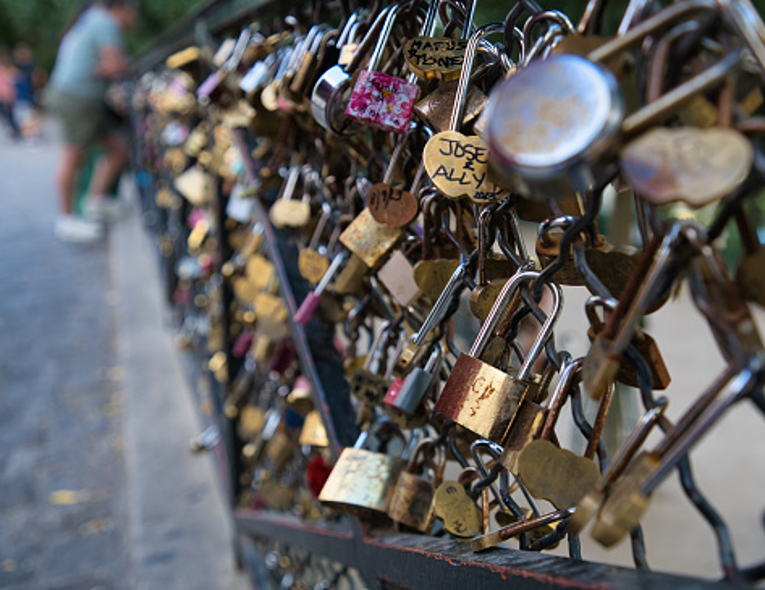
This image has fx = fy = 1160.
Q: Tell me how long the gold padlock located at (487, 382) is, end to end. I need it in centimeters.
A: 7.3
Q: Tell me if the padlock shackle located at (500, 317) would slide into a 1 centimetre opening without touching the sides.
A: no
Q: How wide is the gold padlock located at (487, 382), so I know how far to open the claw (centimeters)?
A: 3.5
